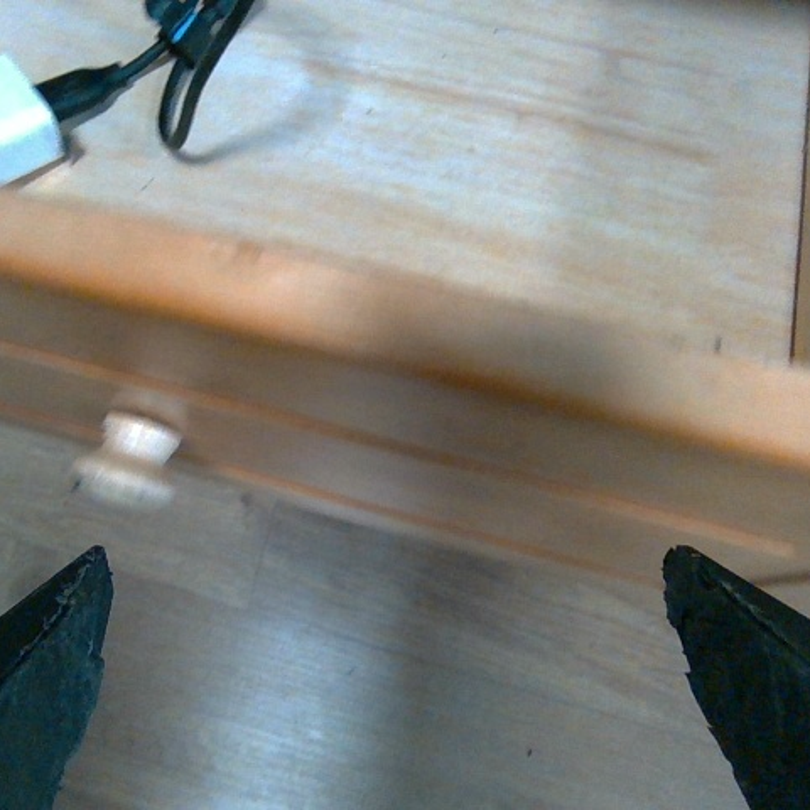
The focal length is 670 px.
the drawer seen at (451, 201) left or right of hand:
right
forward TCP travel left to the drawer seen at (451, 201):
0.152 m
